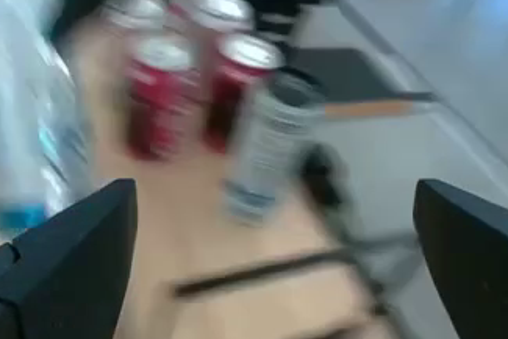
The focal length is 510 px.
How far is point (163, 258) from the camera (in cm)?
46.2
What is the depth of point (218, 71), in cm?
50.2
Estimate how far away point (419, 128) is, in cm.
219.1
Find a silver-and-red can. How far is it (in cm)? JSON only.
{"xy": [250, 57], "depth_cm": 49.9}
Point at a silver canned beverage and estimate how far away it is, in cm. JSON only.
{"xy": [282, 114], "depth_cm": 39.9}
